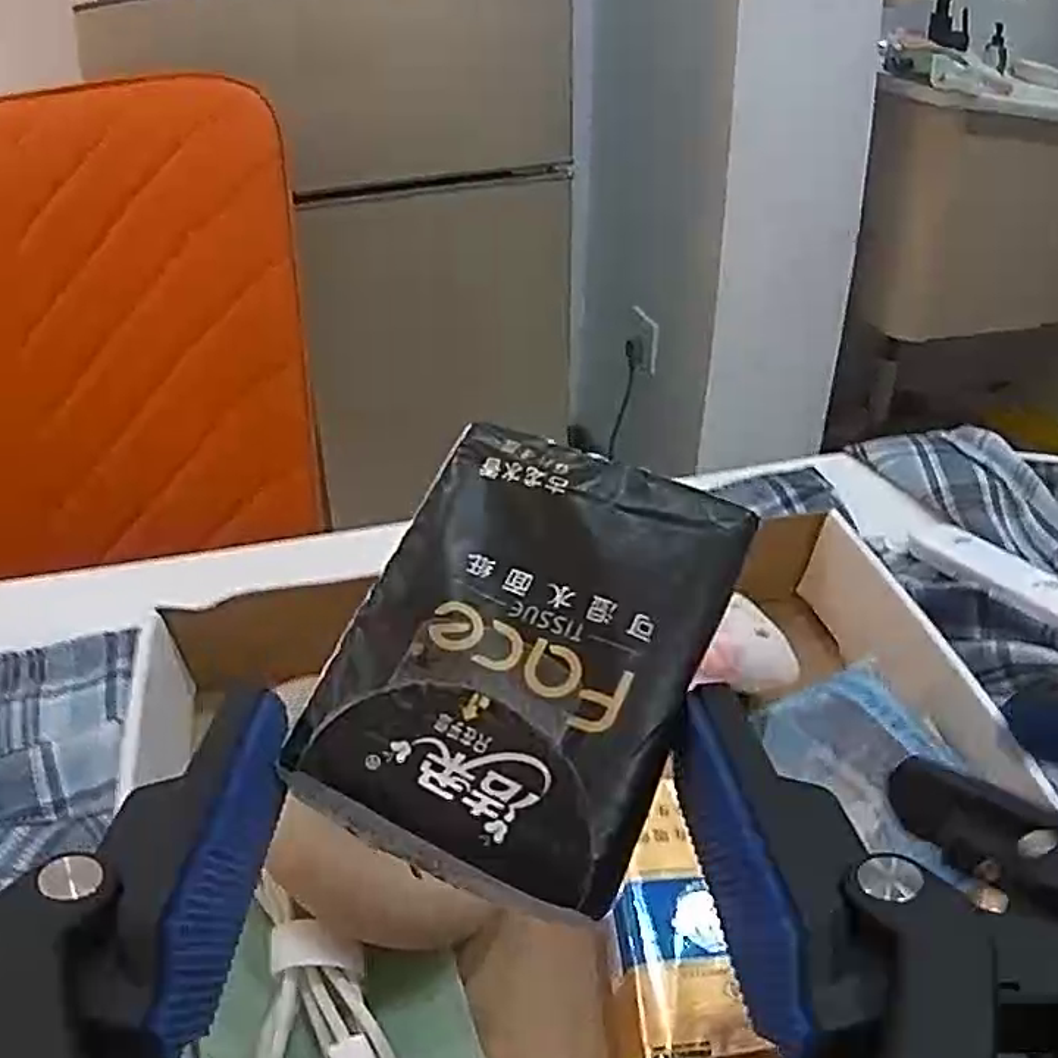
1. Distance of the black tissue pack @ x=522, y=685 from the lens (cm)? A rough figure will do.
approximately 12 centimetres
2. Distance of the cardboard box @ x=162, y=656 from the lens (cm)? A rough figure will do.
approximately 27 centimetres
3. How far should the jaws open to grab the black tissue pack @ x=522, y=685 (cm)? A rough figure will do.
approximately 5 centimetres
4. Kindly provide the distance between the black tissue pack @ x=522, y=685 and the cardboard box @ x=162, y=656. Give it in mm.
approximately 183 millimetres
